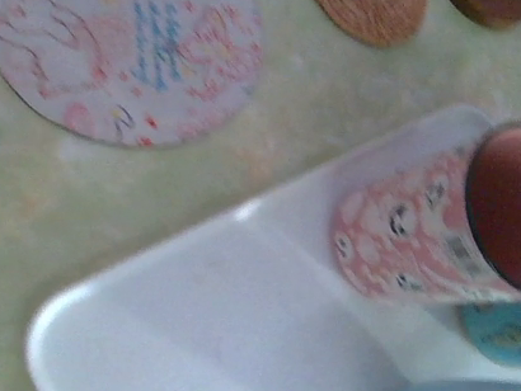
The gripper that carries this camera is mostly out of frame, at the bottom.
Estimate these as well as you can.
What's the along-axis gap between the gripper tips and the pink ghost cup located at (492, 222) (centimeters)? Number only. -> 19.4
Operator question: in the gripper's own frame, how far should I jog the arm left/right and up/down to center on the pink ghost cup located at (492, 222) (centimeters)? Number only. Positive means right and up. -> [17.4, -6.8]
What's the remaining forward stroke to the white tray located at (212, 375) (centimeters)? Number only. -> 15.0
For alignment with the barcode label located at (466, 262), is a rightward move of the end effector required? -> Yes
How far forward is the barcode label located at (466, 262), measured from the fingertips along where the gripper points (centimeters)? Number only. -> 13.4
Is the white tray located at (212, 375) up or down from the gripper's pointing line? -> down
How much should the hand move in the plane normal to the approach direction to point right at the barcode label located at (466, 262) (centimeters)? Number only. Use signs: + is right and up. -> [12.9, -5.8]
